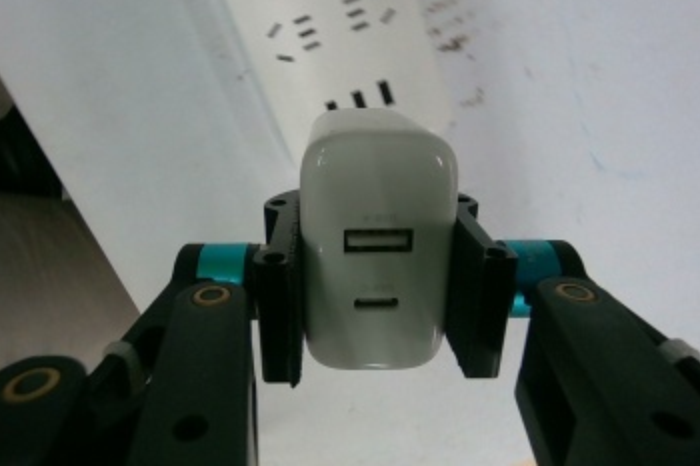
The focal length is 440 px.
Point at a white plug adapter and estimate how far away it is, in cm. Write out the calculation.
Location: (379, 171)
Opposite edges: (303, 240), (451, 240)
Size in pixels = 451 − 303 = 148 px
Physical size ≈ 3.2 cm
Depth = focal length × physical size / size in pixels = 440 × 3.2 / 148 = 9.5 cm
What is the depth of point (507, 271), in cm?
8.3
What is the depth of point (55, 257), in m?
0.398
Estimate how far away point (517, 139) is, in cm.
26.1
